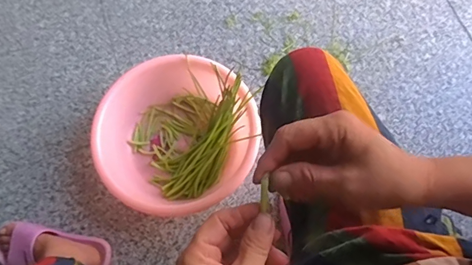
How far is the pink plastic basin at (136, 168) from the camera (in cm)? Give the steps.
Endpoints: (90, 130), (260, 130)
Actual span ≈ 35.4 cm
Span in pixels = 260 − 90 = 170 px
Focal length ≈ 400 px
Depth = focal length × actual span ÷ span in pixels = 400 × 35.4 ÷ 170 = 83.3 cm
